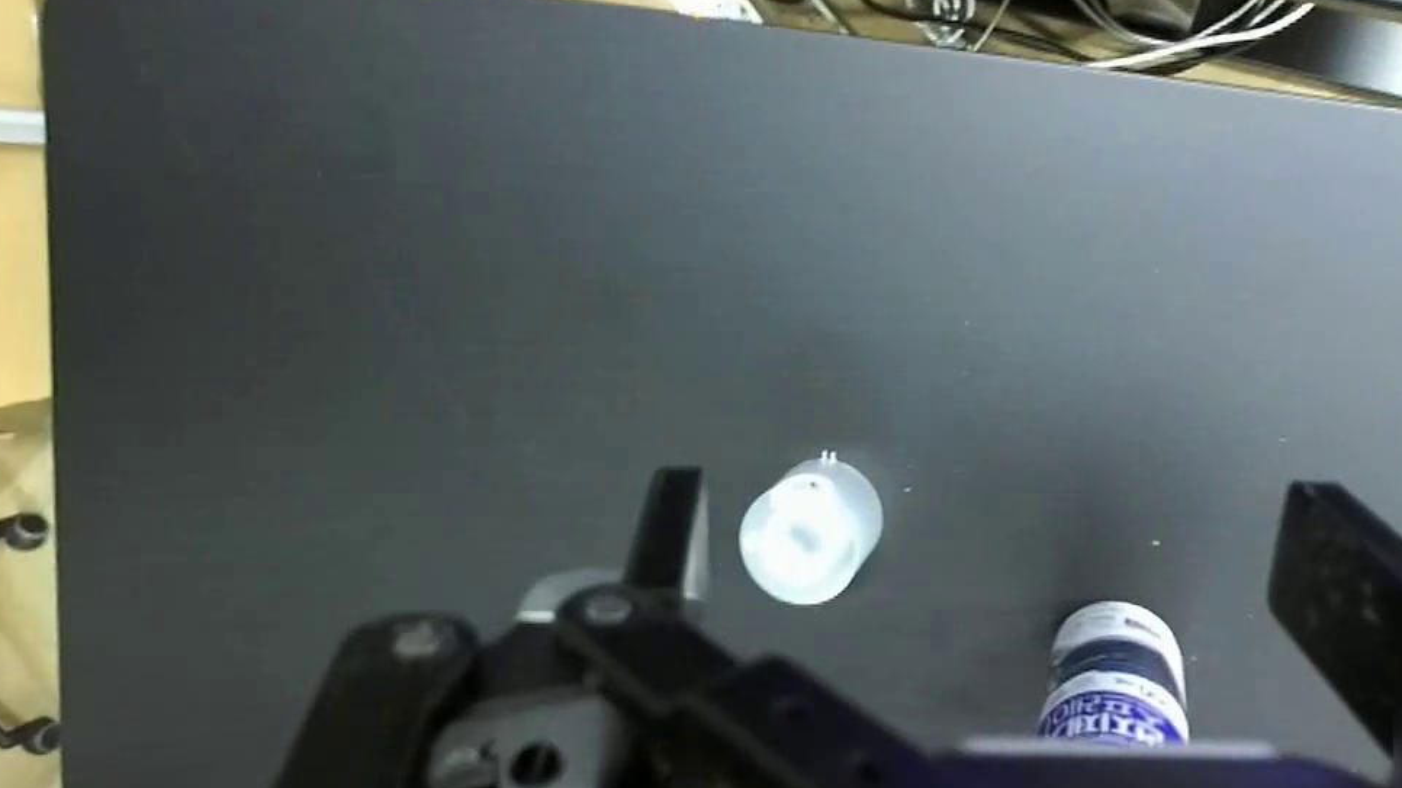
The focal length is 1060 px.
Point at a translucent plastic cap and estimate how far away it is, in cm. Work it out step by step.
Pixel: (813, 517)
Endpoints: (759, 585), (866, 478)
Apparent size = sqrt((866 - 759)**2 + (585 - 478)**2) = 151 px
Real size ~ 7.7 cm
Distance from the camera = focal length * real size / apparent size = 1060 * 7.7 / 151 = 54.1 cm
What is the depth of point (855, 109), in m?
0.51
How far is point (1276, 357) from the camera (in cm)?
47.9
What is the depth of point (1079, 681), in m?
0.44
